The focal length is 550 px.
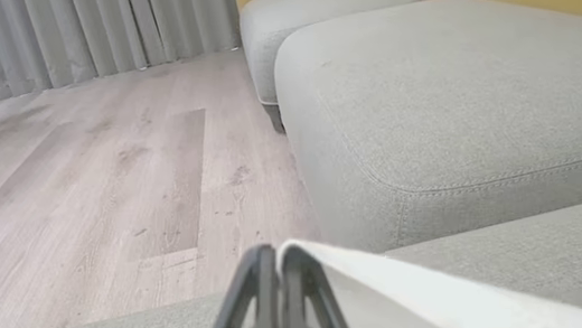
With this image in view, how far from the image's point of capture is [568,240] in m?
0.340

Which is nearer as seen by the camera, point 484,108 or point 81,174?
point 484,108

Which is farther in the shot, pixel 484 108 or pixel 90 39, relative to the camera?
pixel 90 39

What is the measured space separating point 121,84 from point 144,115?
0.896 metres

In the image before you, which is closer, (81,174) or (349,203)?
(349,203)

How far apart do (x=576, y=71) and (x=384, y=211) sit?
31.1 centimetres

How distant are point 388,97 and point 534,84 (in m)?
0.178

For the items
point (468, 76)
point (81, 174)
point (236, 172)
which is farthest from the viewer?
point (81, 174)

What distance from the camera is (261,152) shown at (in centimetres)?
168.0

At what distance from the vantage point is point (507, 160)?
21.24 inches

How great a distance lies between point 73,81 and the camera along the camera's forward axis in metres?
3.472

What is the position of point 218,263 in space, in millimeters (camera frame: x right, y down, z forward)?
(-149, 205, 1111)

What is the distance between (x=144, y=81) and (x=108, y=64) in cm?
55.5

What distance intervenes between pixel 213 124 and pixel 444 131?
1528 mm

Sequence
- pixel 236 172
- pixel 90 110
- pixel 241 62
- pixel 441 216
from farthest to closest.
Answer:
pixel 241 62 > pixel 90 110 > pixel 236 172 > pixel 441 216

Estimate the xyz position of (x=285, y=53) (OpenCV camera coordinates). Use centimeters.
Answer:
(-1.3, -26.9, 137.1)

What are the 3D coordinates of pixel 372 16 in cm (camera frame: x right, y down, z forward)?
(18.8, -34.2, 131.7)

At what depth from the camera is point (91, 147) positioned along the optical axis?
2.074 metres

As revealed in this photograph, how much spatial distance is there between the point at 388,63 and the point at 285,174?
0.650 meters

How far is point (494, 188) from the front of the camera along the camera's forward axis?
1.720 ft

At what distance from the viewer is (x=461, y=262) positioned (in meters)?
0.337

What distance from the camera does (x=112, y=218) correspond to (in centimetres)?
141.3

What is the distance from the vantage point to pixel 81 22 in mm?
3369
